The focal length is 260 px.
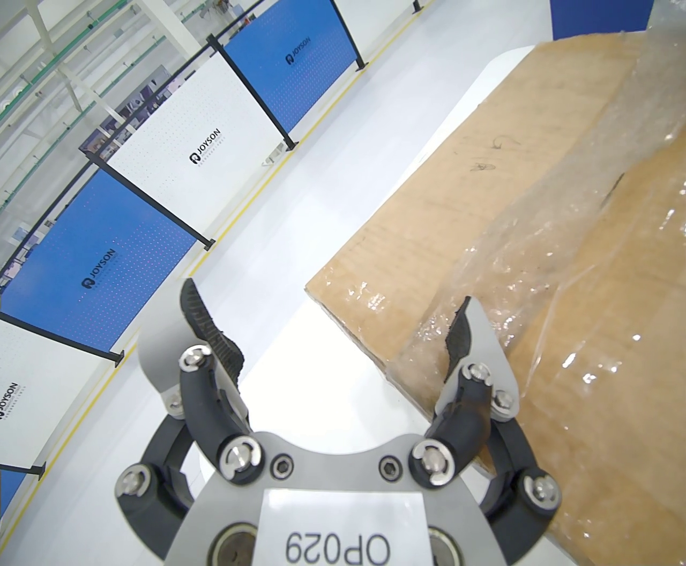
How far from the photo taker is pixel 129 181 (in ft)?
6.65

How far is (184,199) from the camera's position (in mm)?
2324

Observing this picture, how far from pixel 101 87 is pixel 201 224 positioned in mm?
9654

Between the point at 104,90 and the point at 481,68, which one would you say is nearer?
the point at 481,68

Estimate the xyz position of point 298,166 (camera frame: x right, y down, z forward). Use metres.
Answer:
(-0.326, -1.169, 2.434)

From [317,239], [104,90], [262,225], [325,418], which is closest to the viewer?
[325,418]

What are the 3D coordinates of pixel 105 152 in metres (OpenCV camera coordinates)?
(-1.977, -1.187, 2.087)

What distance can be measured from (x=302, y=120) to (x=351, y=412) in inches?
134.65

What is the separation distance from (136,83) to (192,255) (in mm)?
10175

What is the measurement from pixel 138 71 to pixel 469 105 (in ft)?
40.67

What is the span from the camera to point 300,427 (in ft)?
1.03

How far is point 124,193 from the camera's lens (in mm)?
2032

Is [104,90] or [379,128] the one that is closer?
[379,128]

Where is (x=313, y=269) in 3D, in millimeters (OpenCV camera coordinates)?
(-112, -113, 1478)

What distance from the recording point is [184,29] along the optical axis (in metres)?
2.04

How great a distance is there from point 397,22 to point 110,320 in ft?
15.70

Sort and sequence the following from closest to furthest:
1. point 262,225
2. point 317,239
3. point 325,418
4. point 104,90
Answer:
point 325,418, point 317,239, point 262,225, point 104,90

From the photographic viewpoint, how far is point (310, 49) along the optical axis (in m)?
2.56

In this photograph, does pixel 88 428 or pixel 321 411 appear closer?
pixel 321 411

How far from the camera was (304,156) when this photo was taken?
2.50m

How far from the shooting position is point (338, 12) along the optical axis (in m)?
2.60

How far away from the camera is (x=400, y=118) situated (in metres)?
1.94

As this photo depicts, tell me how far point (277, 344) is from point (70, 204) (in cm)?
251.4
